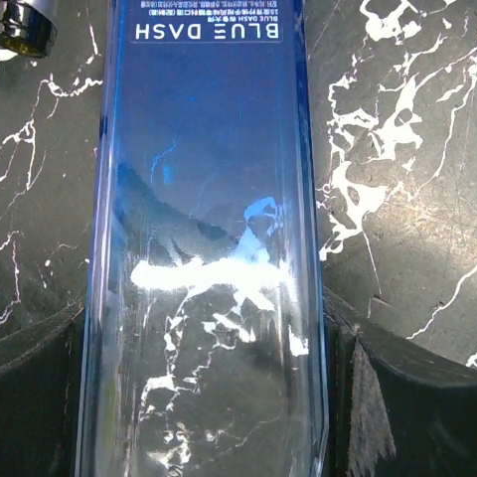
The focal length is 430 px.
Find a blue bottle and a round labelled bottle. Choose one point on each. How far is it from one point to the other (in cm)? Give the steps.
Blue bottle: at (205, 390), depth ≈ 10.2 cm
Round labelled bottle: at (23, 19), depth ≈ 19.4 cm
Offset across the image ≈ 16.3 cm
Depth offset = 19.4 - 10.2 = 9.2 cm
Straight-line distance = √(offset across the image² + depth offset²) = √(16.3² + 9.2²) = 18.7 cm
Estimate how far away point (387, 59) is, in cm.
20.5
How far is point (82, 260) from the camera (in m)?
0.248
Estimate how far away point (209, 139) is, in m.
0.116
